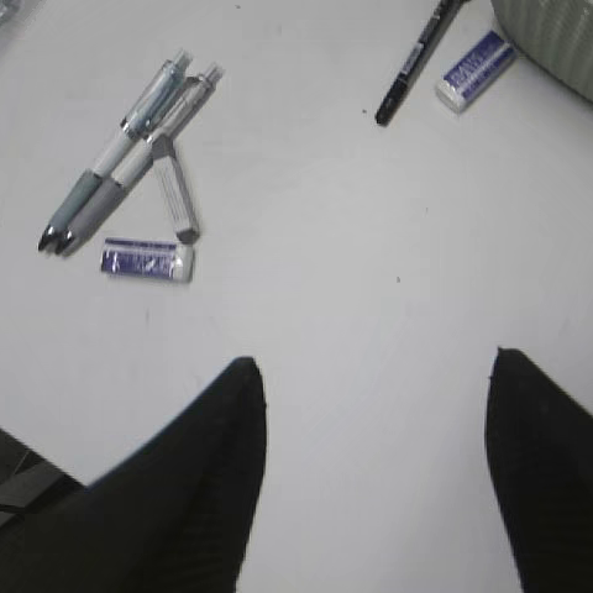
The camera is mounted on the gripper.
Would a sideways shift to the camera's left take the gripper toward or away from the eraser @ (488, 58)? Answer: away from
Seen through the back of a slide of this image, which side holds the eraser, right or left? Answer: left
